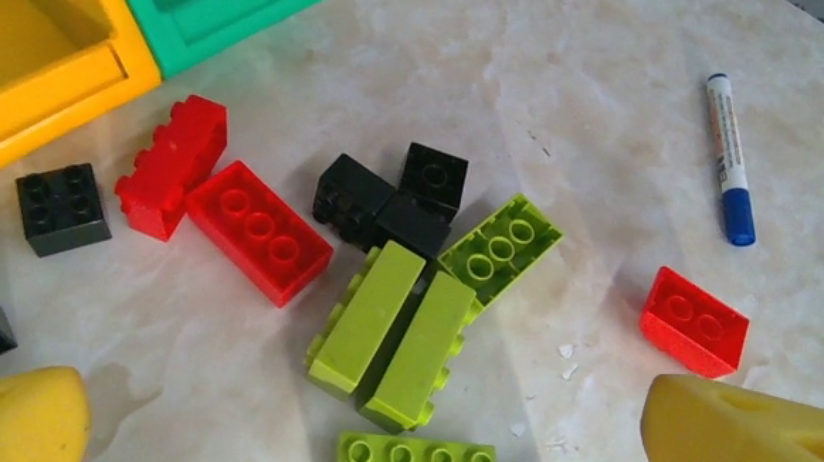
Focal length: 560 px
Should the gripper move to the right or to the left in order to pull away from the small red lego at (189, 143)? Right.
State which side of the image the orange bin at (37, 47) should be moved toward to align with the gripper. Right.
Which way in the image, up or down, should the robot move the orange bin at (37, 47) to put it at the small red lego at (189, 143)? Down.
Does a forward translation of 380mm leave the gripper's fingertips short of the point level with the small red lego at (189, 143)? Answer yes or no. No.
